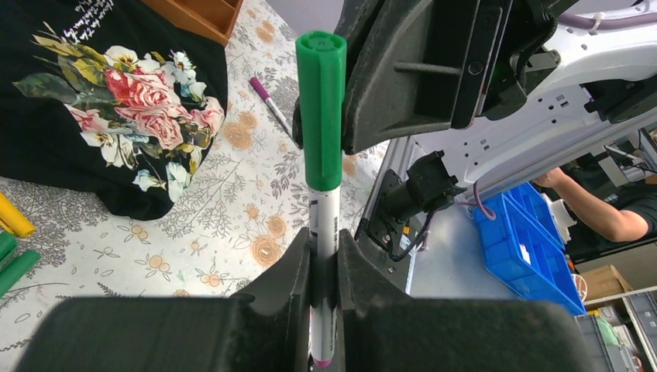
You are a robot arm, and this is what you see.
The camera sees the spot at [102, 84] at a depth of 33.9 cm.
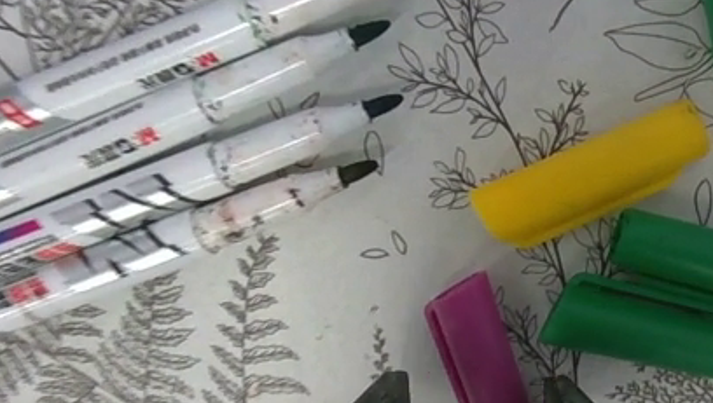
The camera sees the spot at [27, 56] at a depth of 16.0 cm.
